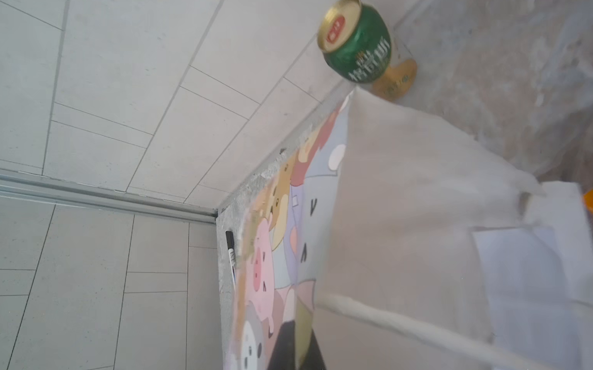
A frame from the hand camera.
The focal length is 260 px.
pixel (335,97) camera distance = 41.5 centimeters
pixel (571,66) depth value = 21.1 centimeters
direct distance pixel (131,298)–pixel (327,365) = 46.9 centimeters
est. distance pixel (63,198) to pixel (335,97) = 51.3 centimeters
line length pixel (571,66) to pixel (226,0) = 34.0 centimeters
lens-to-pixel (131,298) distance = 47.3 centimeters
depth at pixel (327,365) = 14.7 centimeters
